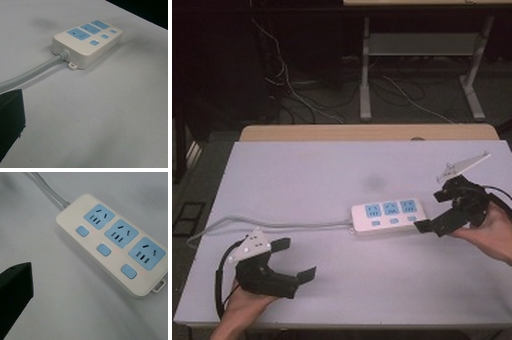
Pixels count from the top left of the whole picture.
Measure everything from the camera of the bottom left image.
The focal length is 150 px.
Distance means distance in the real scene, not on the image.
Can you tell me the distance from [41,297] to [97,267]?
0.295ft

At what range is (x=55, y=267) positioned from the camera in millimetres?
231

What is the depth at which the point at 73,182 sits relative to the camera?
11.58 inches

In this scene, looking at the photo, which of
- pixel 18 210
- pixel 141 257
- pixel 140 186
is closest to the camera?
pixel 141 257

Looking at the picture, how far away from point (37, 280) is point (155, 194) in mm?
238

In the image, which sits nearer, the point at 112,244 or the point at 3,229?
the point at 112,244

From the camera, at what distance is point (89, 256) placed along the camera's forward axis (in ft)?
0.70

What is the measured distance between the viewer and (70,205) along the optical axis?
0.770 ft

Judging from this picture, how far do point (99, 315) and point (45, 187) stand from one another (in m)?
0.25

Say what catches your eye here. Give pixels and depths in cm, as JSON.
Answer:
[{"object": "power strip", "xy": [115, 243], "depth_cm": 19.8}]

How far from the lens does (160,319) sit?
18.1cm

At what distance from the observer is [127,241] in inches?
7.75

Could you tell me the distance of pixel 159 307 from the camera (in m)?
0.19

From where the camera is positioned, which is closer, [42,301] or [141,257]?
[141,257]

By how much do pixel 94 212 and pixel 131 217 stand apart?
65mm

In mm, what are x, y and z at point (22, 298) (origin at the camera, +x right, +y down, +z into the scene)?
(-33, 23, 82)

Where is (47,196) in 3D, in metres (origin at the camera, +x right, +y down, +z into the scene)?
(-0.068, -0.114, 0.290)

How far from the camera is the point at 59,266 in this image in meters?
0.23
